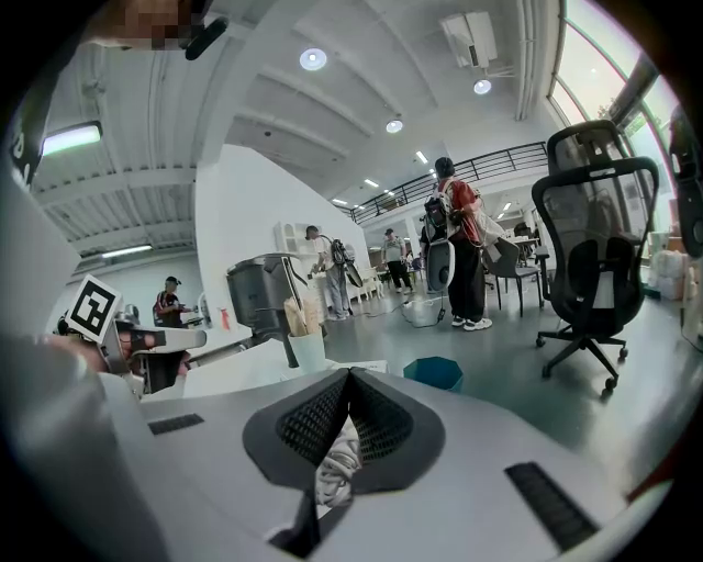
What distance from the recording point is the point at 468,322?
4.276 feet

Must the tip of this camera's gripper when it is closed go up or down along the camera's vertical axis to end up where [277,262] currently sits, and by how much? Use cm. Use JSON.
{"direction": "up", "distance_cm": 25.0}

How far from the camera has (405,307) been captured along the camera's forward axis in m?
2.57

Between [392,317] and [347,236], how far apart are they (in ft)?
8.78

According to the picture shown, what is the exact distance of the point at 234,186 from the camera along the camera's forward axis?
2101mm

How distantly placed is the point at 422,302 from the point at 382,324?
1046mm

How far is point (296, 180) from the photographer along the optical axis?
3122 millimetres

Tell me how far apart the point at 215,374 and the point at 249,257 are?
2220 millimetres

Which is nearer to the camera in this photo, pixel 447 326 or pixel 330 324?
pixel 447 326

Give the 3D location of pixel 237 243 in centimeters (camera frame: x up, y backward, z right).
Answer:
(60.1, -212.0, -167.0)

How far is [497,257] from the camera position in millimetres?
1225

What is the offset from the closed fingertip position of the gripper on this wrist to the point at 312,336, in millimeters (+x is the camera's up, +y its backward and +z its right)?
(-62, -240, -78)

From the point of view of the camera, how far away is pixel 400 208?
19.033 ft

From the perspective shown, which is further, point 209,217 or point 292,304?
point 209,217

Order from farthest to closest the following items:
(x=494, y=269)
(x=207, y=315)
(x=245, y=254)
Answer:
1. (x=245, y=254)
2. (x=207, y=315)
3. (x=494, y=269)

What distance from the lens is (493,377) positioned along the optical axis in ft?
2.23

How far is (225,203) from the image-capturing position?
198.3 centimetres

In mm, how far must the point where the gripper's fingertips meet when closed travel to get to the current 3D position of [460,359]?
1217

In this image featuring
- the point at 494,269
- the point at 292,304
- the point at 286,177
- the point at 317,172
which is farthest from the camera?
the point at 317,172

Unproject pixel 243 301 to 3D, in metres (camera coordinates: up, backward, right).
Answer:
(-0.161, -1.369, -1.000)

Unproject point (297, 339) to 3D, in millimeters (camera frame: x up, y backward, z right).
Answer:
(-122, -341, -118)

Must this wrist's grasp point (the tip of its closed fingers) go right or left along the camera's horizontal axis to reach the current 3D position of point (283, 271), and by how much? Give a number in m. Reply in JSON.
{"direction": "left", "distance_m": 0.638}

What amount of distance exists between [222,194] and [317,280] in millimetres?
2064

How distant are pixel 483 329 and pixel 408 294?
94.48 inches

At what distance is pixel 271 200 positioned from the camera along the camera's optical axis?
2.65 m

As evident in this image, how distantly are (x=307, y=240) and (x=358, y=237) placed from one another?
188.3 cm

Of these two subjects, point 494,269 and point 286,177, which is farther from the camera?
point 286,177
